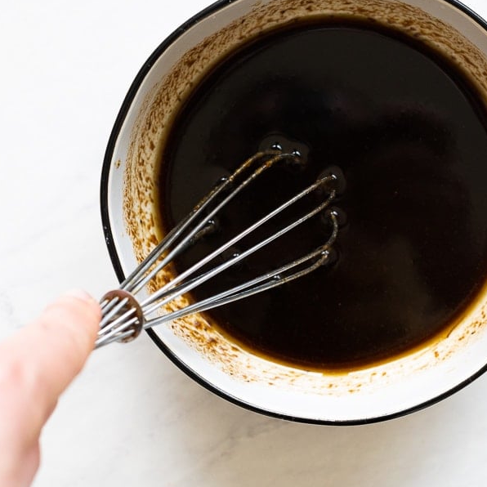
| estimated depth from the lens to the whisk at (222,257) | 432 millimeters |
